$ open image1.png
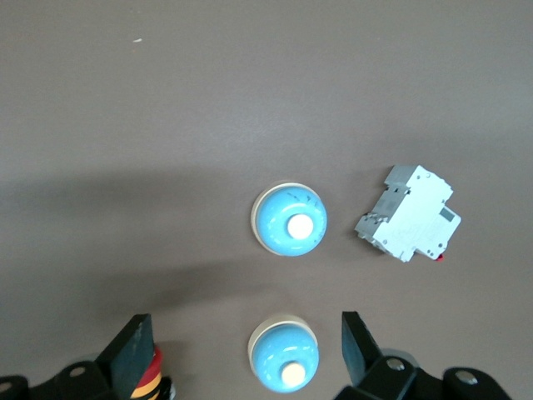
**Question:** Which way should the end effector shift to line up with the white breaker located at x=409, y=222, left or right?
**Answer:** Right

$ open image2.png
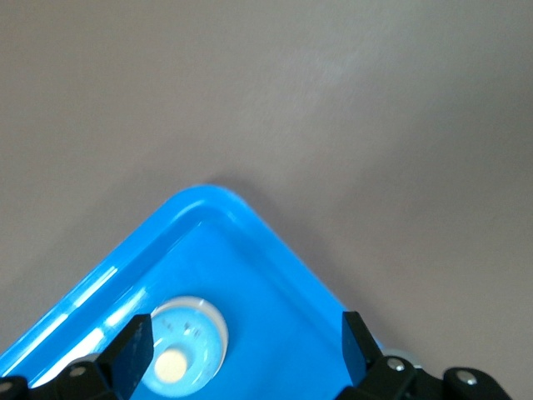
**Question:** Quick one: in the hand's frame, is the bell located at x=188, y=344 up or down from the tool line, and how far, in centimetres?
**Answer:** 3.9 cm down

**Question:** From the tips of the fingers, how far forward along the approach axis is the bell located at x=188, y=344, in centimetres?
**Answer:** Approx. 4.2 cm

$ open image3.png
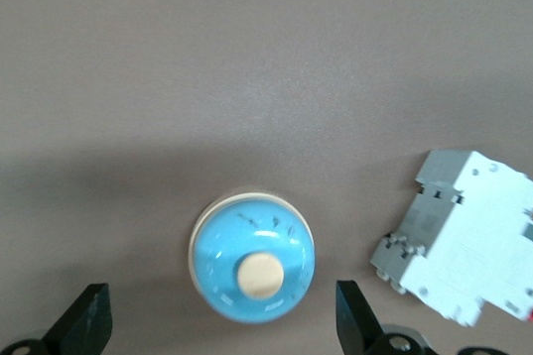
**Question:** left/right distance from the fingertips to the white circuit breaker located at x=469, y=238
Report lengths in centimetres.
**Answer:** 11.6 cm to the right

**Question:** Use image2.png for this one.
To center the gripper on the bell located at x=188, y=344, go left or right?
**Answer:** Left

